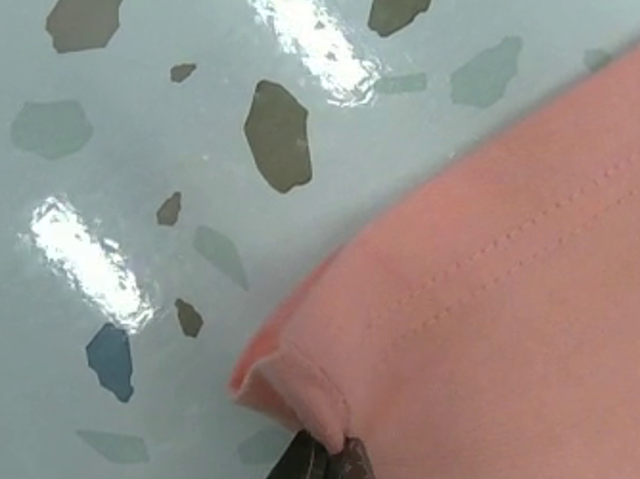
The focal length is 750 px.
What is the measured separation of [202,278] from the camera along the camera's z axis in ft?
0.496

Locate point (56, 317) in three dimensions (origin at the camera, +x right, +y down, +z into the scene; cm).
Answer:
(-5.2, 1.6, 15.2)

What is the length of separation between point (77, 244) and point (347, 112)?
5.9 cm

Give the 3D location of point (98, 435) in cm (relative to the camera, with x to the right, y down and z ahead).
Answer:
(-4.5, 4.0, 15.3)

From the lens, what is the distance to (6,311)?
15.1cm

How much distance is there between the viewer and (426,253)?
150 mm

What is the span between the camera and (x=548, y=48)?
0.149 meters

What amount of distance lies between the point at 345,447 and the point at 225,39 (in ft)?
0.264

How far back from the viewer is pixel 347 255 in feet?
0.491

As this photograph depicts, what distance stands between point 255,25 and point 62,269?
0.198 feet

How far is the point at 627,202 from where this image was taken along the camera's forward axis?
5.86 inches

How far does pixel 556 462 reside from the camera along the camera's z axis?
150 mm

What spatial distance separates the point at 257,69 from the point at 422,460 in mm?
85

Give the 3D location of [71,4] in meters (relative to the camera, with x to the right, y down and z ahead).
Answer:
(-0.046, -0.044, 0.149)

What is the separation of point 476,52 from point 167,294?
0.253 feet

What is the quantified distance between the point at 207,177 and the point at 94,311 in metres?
0.035

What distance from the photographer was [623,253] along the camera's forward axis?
0.149 meters

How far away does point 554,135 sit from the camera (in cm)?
14.9
